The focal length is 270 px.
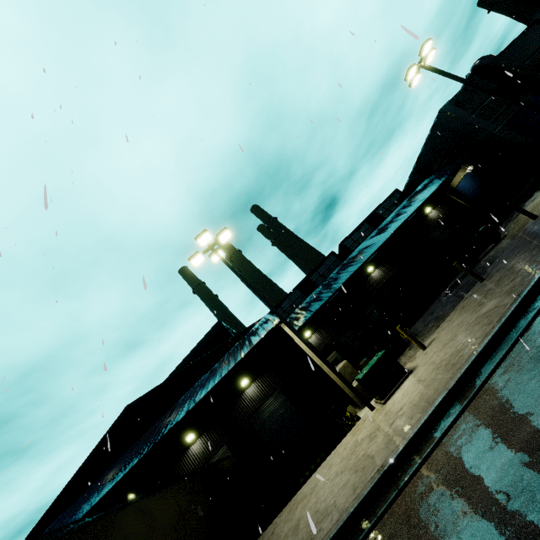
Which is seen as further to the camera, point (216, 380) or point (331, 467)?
point (216, 380)

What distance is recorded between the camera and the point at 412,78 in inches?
663

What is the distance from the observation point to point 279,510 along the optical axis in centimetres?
1427

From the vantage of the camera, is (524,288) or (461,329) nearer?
(524,288)

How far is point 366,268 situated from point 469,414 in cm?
2376

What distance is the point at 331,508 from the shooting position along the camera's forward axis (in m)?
6.05

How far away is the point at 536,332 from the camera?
513cm

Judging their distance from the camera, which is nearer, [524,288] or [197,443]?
[524,288]

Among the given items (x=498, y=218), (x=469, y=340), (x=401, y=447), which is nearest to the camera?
(x=401, y=447)

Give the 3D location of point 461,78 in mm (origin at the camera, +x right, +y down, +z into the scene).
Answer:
(10814, -10766, 15211)

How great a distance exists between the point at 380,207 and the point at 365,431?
3043 cm

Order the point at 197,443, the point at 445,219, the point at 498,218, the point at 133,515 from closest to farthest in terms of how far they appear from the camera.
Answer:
1. the point at 133,515
2. the point at 197,443
3. the point at 498,218
4. the point at 445,219

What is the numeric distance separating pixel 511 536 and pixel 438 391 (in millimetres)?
3718

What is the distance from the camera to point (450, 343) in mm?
8062

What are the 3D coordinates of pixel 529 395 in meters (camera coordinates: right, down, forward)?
(3.82, 1.84, 3.97)

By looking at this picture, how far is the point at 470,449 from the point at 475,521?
1256 mm

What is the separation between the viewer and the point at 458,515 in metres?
3.38

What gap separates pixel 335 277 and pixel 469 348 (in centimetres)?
1888

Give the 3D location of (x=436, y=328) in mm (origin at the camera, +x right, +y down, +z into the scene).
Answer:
(7445, 2620, 12062)

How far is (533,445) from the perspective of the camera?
3.25 m

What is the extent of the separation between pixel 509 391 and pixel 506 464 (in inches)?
60.7

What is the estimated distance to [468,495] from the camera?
3.48 metres

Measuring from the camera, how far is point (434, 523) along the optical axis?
3607mm
